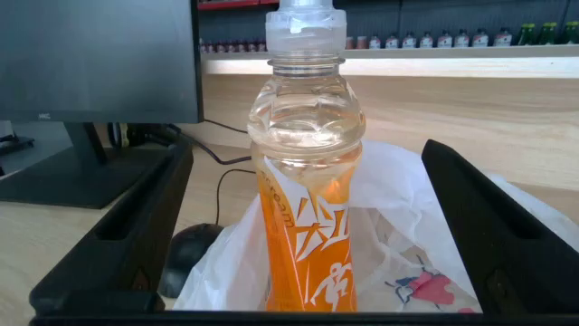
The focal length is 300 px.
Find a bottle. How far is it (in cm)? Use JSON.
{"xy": [306, 125], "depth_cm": 13.5}
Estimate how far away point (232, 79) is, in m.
0.506
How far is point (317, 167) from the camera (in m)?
0.140
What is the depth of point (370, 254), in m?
0.293
